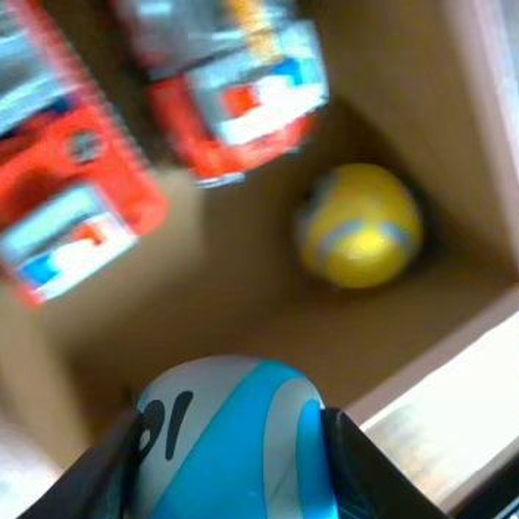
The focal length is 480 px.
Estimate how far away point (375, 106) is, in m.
0.207
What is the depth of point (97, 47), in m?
0.194
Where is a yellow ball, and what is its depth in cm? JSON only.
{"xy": [360, 218], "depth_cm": 19.8}
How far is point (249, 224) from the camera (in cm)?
23.9
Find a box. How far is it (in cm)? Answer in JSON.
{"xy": [208, 293], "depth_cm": 24.3}
